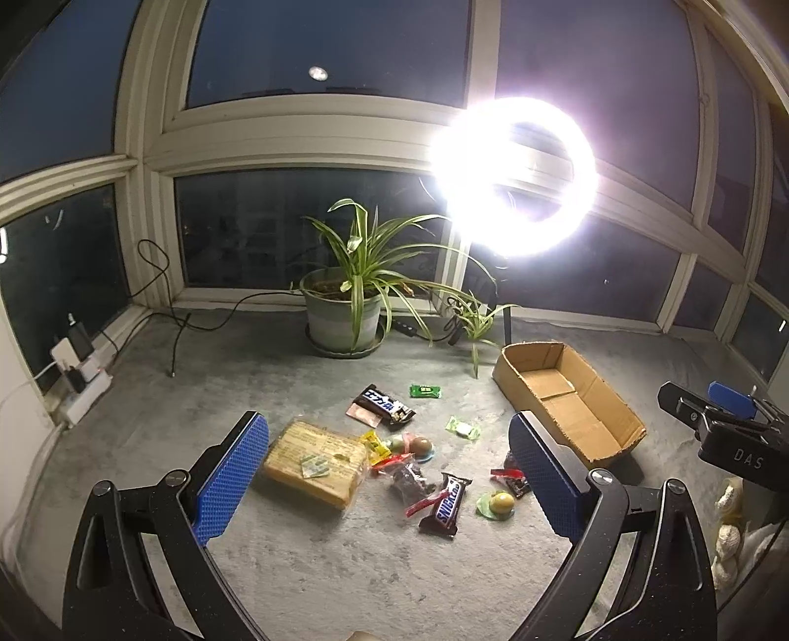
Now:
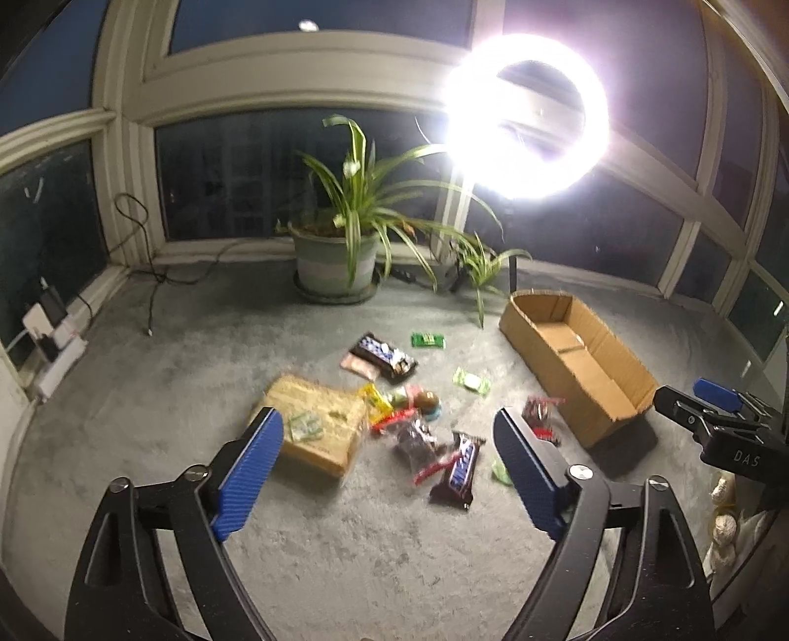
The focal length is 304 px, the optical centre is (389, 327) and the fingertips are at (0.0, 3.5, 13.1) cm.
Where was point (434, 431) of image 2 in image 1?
[425, 472]
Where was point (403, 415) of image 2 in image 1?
[399, 458]
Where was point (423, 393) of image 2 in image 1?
[418, 439]
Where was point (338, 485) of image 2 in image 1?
[341, 516]
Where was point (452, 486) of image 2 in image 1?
[439, 518]
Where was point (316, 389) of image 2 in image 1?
[324, 434]
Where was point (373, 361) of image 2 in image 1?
[374, 410]
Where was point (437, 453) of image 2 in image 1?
[426, 491]
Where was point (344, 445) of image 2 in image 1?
[347, 482]
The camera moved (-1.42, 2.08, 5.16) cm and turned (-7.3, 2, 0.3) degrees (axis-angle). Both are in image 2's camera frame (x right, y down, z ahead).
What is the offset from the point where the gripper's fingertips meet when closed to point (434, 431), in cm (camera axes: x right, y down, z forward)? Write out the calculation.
Match in image 1: (425, 472)
Lens distortion: too large to triangulate
Depth: about 31.7 cm
Right of the camera: about 4.9 cm
Down from the camera: about 11.3 cm
Offset = (right, down, depth) - fingertips = (4.9, 11.3, 31.7) - (0.0, 3.5, 13.1) = (4.9, 7.8, 18.6) cm
Between the fingers? no
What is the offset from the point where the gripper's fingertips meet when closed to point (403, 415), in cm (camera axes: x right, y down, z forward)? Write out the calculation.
Match in image 1: (399, 458)
Lens distortion: small
Without the rotation = (399, 458) rotated by (7.3, -2, -0.3) degrees = (389, 414)
Parallax in x = 389 - 403 = -14 px
Pixels from centre = 389 - 389 = 0 px
Depth = (focal length * move right - pixels from centre * move ahead) / parallax = (304 * (-1.42) - 0 * 5.16) / (-14) = (-431.68 - 0) / (-14) = -431.68 / (-14) = 30.8 cm
Right of the camera: about 1.5 cm
Down from the camera: about 9.2 cm
Offset = (right, down, depth) - fingertips = (1.5, 9.2, 30.8) - (0.0, 3.5, 13.1) = (1.5, 5.7, 17.7) cm
Between the fingers? no
